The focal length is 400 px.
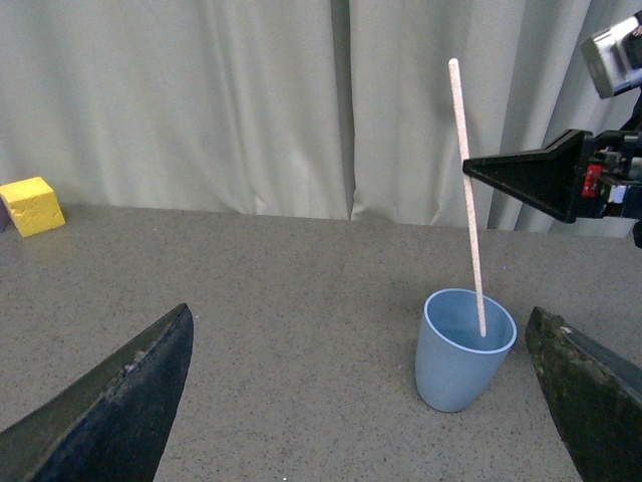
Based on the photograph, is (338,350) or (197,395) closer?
(197,395)

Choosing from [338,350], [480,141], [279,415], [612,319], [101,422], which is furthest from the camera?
[480,141]

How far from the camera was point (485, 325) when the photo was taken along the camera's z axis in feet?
1.209

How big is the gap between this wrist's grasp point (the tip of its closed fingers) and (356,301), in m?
0.415

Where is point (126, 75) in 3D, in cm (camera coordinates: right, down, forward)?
(-27.5, -24.2, 56.3)

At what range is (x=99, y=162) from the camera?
646 mm

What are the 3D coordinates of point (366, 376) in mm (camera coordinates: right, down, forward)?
(48, 133, 413)

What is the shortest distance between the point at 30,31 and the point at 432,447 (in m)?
0.701

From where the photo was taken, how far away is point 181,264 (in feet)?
1.838

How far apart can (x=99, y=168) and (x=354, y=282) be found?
0.457 m

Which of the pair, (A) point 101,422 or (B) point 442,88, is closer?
(A) point 101,422

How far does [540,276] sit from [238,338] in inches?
17.61

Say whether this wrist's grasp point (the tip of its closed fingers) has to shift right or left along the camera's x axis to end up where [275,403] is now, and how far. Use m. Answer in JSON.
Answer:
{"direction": "left", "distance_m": 0.054}

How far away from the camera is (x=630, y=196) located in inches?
10.17

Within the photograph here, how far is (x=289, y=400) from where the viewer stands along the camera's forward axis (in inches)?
15.23

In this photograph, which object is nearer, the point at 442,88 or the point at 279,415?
the point at 279,415

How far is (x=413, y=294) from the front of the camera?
1.744ft

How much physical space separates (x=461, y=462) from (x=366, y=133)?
43.0 cm

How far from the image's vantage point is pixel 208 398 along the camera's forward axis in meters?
0.385

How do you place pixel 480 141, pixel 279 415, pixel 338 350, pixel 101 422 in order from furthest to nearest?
1. pixel 480 141
2. pixel 338 350
3. pixel 279 415
4. pixel 101 422

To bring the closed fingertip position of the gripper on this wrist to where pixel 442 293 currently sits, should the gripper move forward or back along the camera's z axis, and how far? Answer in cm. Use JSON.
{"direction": "forward", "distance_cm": 27.3}

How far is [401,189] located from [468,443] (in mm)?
402

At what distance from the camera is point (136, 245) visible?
59.5 cm

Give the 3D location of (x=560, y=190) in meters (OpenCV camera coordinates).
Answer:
(0.173, -0.041, 0.288)

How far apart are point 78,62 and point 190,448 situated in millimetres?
531

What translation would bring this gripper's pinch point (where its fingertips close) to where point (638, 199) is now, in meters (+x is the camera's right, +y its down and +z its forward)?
(0.195, -0.049, 0.155)

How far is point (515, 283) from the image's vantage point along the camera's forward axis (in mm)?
575
